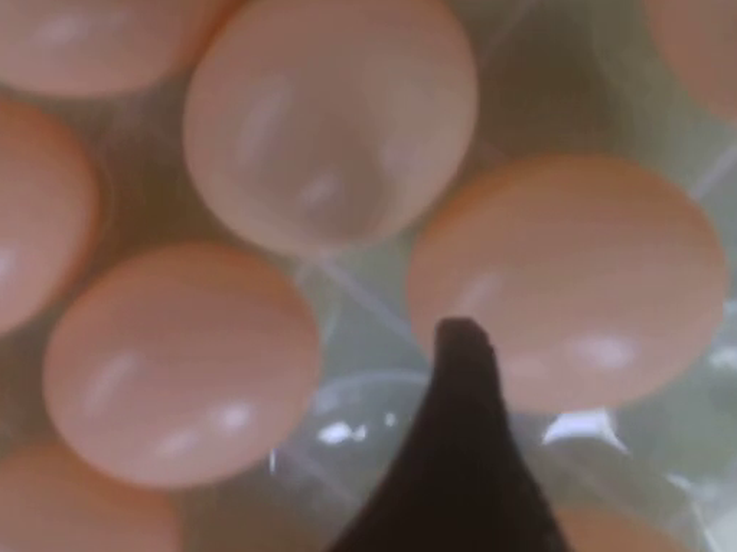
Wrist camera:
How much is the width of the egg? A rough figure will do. 0.05 metres
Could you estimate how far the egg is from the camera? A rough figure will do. It's 0.14 metres away.
